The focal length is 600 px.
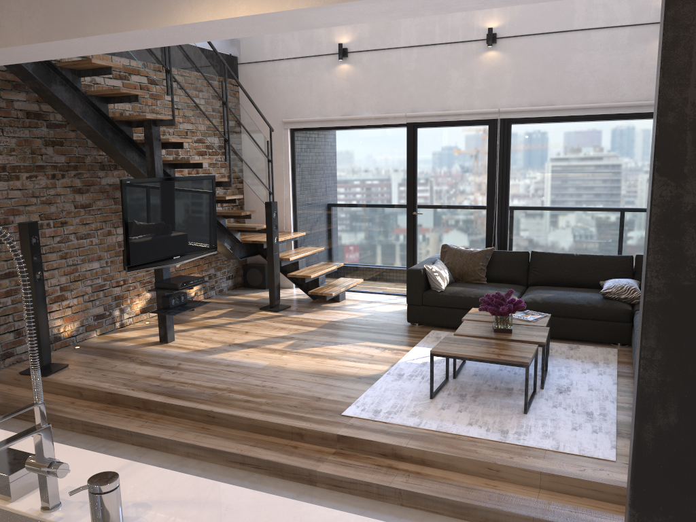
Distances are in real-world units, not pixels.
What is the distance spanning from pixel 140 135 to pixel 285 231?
7.42 ft

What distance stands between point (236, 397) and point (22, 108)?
3009mm

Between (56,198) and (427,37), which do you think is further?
(427,37)

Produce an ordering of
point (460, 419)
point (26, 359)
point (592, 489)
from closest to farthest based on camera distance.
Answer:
point (592, 489), point (460, 419), point (26, 359)

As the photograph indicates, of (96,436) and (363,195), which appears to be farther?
(363,195)

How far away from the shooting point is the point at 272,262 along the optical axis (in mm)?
6651

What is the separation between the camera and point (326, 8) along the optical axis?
93.6 inches

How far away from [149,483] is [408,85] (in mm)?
5871

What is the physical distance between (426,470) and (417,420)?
448 millimetres

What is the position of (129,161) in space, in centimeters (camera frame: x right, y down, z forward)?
(-194, -97, 535)

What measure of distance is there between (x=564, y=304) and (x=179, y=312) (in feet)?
11.2

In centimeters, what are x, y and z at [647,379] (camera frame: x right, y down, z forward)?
(41, 15, 82)

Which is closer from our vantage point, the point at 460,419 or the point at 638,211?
the point at 460,419

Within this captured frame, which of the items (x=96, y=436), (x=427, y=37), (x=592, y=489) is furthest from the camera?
(x=427, y=37)

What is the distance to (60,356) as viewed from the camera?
5226 mm

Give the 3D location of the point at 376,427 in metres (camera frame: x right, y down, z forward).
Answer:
(0.17, 0.97, 3.74)

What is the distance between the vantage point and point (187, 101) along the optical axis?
5365mm

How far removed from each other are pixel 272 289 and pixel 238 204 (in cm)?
167

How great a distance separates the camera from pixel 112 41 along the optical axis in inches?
116

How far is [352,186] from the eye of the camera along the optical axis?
7.38 meters

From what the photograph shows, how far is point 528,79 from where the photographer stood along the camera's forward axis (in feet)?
20.7

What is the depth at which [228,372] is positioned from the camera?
15.6ft

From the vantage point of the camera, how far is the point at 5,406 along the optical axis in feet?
14.7
